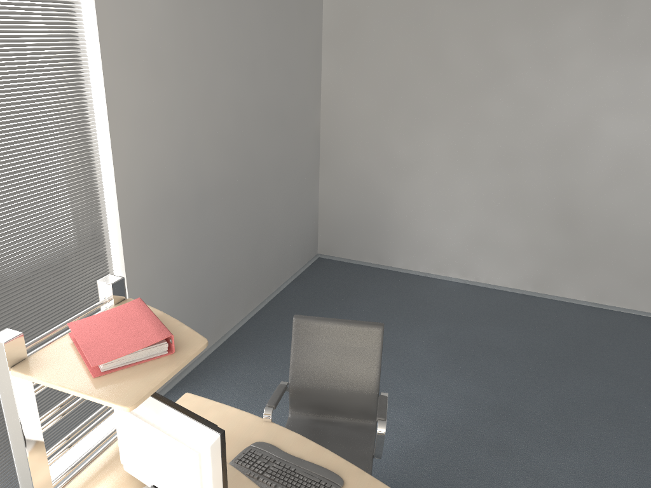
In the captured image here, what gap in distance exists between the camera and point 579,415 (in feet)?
12.9

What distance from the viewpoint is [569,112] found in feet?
16.6

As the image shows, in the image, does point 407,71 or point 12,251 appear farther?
point 407,71

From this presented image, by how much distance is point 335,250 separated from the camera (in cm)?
644

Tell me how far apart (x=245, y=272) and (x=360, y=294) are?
1270 mm

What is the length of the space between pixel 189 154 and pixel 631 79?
3.74 m

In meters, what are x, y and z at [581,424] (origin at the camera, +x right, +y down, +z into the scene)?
(1.75, 1.23, 3.86)

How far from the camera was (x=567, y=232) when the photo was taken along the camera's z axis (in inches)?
213

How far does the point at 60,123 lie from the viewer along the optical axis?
2934mm

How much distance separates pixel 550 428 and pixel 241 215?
2833 millimetres

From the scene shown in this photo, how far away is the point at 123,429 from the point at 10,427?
36 centimetres

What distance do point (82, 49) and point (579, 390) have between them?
403 cm

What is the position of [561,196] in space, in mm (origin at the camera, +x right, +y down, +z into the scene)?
(2222, -453, 5318)

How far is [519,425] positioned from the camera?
12.6 ft

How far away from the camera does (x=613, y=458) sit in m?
3.55

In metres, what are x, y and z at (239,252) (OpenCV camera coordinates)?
(-0.73, 0.07, 4.80)

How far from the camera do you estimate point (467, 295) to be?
568cm

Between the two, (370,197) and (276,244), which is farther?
(370,197)

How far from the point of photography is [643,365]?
456 centimetres

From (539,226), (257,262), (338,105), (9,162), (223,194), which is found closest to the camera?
(9,162)

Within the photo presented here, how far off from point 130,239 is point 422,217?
130 inches

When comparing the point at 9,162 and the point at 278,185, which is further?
the point at 278,185

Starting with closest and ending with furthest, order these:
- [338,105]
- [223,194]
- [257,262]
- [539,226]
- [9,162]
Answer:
1. [9,162]
2. [223,194]
3. [257,262]
4. [539,226]
5. [338,105]
